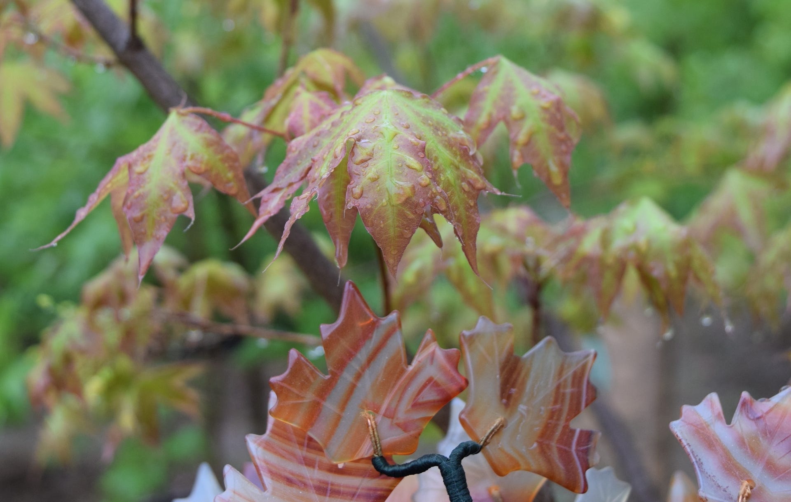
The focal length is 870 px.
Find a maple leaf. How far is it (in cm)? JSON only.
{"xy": [382, 172], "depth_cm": 19.0}
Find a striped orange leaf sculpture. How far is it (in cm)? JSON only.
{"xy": [366, 385], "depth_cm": 19.0}
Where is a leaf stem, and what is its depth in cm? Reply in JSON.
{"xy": [229, 119], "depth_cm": 23.1}
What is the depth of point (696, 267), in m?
0.27
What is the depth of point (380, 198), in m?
0.19
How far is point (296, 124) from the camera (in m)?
0.24
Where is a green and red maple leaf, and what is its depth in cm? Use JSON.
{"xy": [164, 183], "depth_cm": 22.1}
